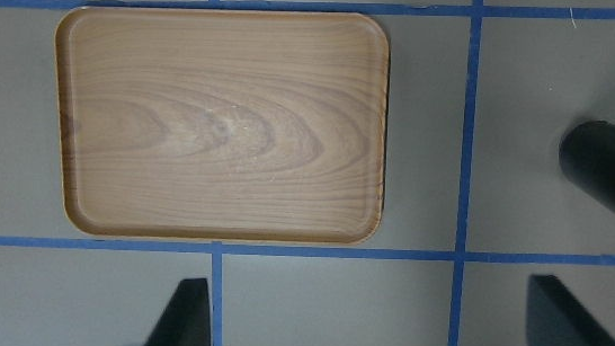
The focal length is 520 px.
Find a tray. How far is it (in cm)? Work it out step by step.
Location: (214, 123)
Edges: (60, 120), (384, 129)
Size in the image = √((384 - 60)² + (129 - 120)²) = 324 px
Physical size ≈ 31.3 cm
Depth = focal length × physical size / size in the image = 520 × 31.3 / 324 = 50.2 cm
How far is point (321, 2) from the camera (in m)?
0.485
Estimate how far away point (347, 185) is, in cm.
51.0
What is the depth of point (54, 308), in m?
0.542
